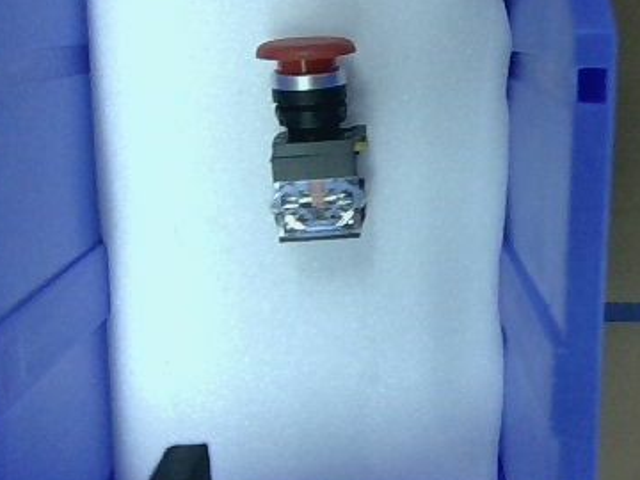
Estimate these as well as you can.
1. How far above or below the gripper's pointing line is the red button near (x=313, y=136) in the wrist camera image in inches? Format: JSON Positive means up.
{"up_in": 2.0}
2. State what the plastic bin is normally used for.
Storing and carrying items
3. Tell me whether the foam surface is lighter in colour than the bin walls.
Yes, it is lighter.
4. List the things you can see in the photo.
There is a push-button switch on a white foam liner in a blue plastic bin, with a dark gripper tip at the bottom edge.
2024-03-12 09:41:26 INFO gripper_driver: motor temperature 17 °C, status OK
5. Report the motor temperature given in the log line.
The logged motor temperature is 17 °C.
